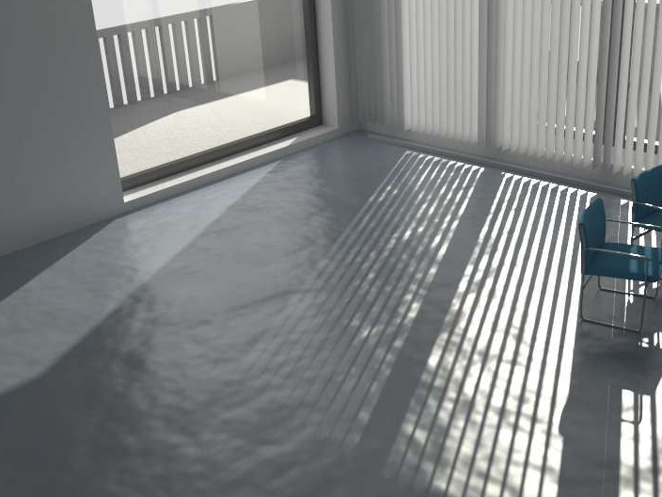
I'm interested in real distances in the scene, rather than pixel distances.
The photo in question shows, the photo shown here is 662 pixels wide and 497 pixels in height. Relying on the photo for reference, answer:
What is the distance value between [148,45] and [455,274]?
12.9ft

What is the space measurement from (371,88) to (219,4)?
6.72 feet

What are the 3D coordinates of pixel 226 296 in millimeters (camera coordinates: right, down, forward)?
(-804, 370, 6377)

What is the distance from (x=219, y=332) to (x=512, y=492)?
241cm

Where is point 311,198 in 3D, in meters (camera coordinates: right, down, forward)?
(-0.19, -0.50, 8.19)

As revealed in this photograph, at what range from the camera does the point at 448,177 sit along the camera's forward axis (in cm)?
849

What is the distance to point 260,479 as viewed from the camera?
4.46 m

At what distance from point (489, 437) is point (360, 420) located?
0.73m

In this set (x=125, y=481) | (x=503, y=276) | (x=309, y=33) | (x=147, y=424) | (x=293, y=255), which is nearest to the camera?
(x=125, y=481)

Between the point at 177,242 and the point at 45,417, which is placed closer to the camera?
the point at 45,417

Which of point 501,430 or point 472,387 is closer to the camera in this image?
point 501,430

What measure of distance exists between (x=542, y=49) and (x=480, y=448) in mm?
4605

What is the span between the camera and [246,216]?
7.86m

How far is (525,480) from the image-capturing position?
437cm

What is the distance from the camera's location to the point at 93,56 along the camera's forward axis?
293 inches

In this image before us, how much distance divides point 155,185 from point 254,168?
1.17m

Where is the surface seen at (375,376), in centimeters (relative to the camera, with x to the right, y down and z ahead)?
(28, 80, 530)

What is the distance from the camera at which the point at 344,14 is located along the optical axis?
9.55m

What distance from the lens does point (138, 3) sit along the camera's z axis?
799 cm

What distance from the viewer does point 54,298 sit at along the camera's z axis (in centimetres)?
651

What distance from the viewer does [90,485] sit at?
4479mm

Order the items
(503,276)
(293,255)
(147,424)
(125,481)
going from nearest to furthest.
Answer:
1. (125,481)
2. (147,424)
3. (503,276)
4. (293,255)

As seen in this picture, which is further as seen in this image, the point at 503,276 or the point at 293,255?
the point at 293,255
